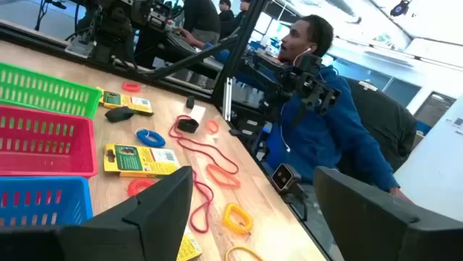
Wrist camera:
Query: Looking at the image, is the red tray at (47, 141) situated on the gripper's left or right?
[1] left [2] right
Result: 1
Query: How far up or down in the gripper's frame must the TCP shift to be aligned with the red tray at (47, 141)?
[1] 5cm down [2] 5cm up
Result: 1
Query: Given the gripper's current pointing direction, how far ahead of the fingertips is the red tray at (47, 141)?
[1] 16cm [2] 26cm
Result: 1
